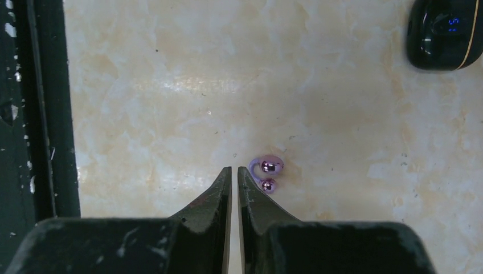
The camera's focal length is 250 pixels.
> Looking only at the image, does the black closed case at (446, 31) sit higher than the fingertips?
Yes.
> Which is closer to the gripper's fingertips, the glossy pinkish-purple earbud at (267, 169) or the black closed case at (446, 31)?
The glossy pinkish-purple earbud is nearest.
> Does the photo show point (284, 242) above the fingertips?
No.
